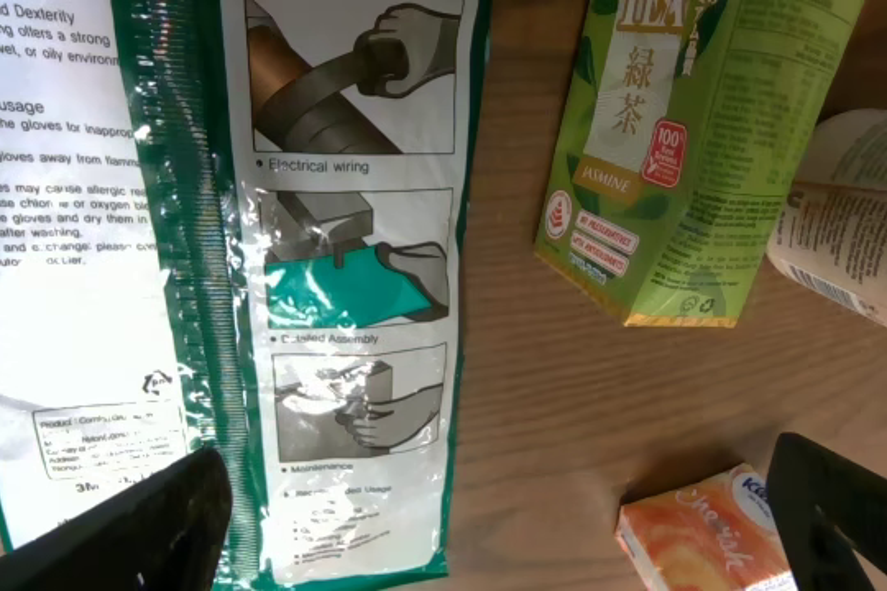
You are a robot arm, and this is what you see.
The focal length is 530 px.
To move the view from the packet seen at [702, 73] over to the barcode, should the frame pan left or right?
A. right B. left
A. right
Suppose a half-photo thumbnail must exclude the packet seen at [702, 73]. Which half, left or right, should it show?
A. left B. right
A. left
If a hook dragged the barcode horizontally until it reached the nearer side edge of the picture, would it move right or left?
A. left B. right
B. right
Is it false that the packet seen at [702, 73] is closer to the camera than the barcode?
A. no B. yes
A. no
